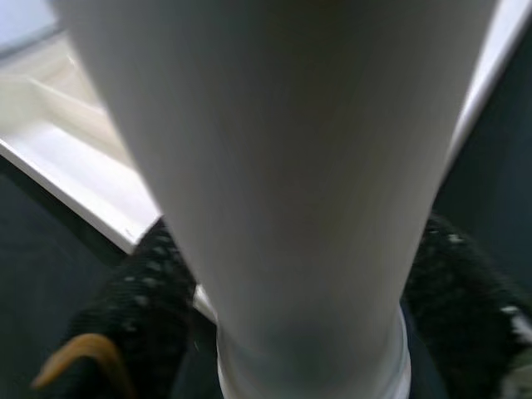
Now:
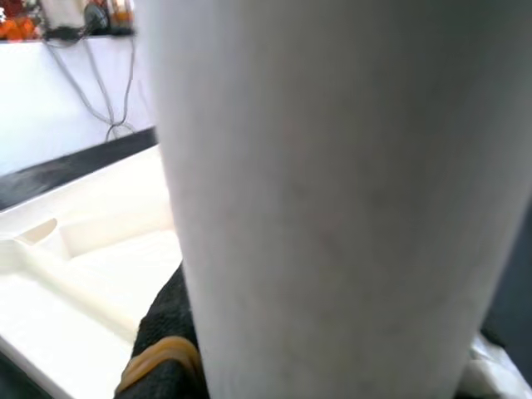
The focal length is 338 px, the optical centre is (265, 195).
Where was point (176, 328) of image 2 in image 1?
on the gripper
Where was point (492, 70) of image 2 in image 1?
out of view
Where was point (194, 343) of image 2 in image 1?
on the gripper
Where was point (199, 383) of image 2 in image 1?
on the gripper
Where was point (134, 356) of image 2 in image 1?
on the gripper
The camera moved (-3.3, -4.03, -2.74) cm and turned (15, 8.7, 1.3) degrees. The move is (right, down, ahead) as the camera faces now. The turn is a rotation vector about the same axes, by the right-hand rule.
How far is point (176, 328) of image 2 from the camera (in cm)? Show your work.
Same point in image 1: it moves with the camera, so can't triangulate
Depth ~ 6.7 cm
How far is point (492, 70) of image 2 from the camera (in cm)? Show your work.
Same point in image 1: out of view, so can't triangulate
Depth ~ 4.5 cm
